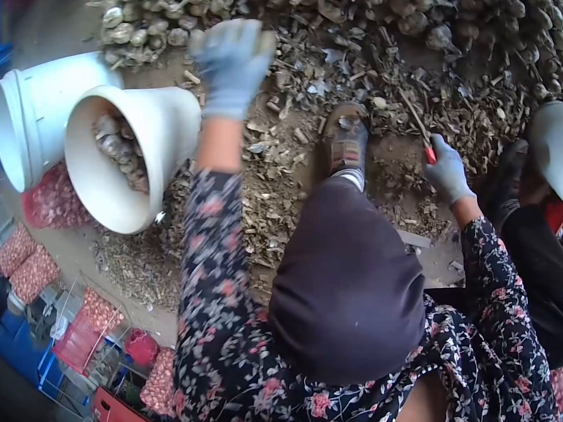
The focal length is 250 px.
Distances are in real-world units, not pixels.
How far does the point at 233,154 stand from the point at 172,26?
391mm

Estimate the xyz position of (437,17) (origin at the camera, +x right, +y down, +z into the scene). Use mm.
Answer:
(278, -366, 285)

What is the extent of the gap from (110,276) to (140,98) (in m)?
1.225

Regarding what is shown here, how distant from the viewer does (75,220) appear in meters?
0.926

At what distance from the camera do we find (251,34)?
0.260m

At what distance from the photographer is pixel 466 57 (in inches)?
12.81

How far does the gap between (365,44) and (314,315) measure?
0.475m

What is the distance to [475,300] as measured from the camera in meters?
0.269

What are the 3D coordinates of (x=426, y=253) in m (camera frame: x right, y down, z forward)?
(0.425, 0.124, 0.635)

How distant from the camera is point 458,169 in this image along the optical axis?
353mm

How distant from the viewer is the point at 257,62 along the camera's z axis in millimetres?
276

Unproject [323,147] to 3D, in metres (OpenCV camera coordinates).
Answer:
(0.088, -0.136, 0.515)

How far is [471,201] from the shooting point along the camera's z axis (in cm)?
32.8

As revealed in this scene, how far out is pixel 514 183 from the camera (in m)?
0.384

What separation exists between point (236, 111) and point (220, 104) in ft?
0.084

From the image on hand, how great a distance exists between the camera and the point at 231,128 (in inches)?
12.60

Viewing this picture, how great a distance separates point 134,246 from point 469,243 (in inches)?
43.54
